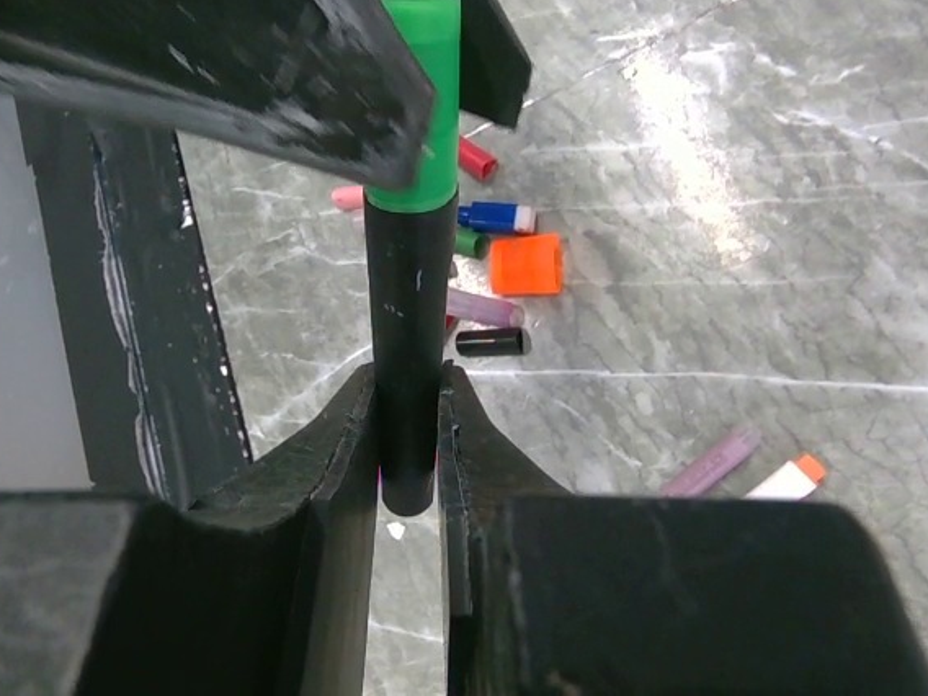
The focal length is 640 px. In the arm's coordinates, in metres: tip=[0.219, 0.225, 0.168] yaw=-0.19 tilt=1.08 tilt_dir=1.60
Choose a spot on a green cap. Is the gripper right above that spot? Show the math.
Green cap: pixel (425, 18)
Going straight down, the gripper lands at: (555, 391)
Gap right in the image ~ 0.030 m (measured parallel to the ground, though from here the point appears left of the landing spot)
Gap up in the image ~ 0.049 m
Image right, in the arm's axes = (cos(yaw), sin(yaw)) = (cos(-0.19), sin(-0.19)) = (0.982, -0.189)
Image up, in the arm's axes = (-sin(yaw), cos(yaw)) = (0.189, 0.982)
Move = gap right * image right + gap up * image up = 0.030 * (0.982, -0.189) + 0.049 * (0.189, 0.982) = (0.039, 0.042) m
Goal = tip + move = (0.219, 0.225) + (0.039, 0.042) = (0.258, 0.267) m
Length of the move = sqrt(0.039**2 + 0.042**2) = 0.057 m
Lined up (within 0.02 m)? 0.057 >= 0.02, so no
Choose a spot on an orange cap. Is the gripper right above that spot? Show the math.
Orange cap: pixel (523, 263)
Going straight down, the gripper lands at: (555, 391)
Gap right in the image ~ -0.010 m
Gap up in the image ~ 0.056 m
Image right, in the arm's axes = (cos(yaw), sin(yaw)) = (cos(-0.19), sin(-0.19)) = (0.982, -0.189)
Image up, in the arm's axes = (-sin(yaw), cos(yaw)) = (0.189, 0.982)
Move = gap right * image right + gap up * image up = -0.010 * (0.982, -0.189) + 0.056 * (0.189, 0.982) = (0.001, 0.057) m
Goal = tip + move = (0.219, 0.225) + (0.001, 0.057) = (0.220, 0.282) m
Length of the move = sqrt(0.001**2 + 0.057**2) = 0.057 m
Lined up (within 0.02 m)? 0.057 >= 0.02, so no
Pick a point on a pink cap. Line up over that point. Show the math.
Pink cap: pixel (348, 198)
Going straight down, the gripper lands at: (555, 391)
Gap right in the image ~ -0.104 m
Gap up in the image ~ 0.100 m
Image right, in the arm's axes = (cos(yaw), sin(yaw)) = (cos(-0.19), sin(-0.19)) = (0.982, -0.189)
Image up, in the arm's axes = (-sin(yaw), cos(yaw)) = (0.189, 0.982)
Move = gap right * image right + gap up * image up = -0.104 * (0.982, -0.189) + 0.100 * (0.189, 0.982) = (-0.083, 0.118) m
Goal = tip + move = (0.219, 0.225) + (-0.083, 0.118) = (0.136, 0.343) m
Length of the move = sqrt((-0.083)**2 + 0.118**2) = 0.144 m
Lined up already (within 0.02 m)? 0.144 >= 0.02, so no
